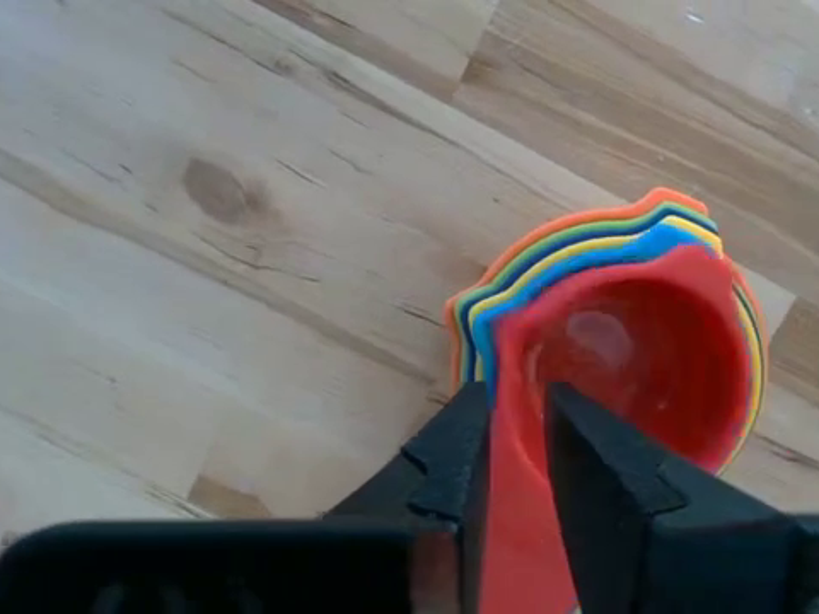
**Question:** Test item: indicate whether the red cup at [638, 369] is located left or right of the gripper.
1: left
2: right
**Answer:** 2: right

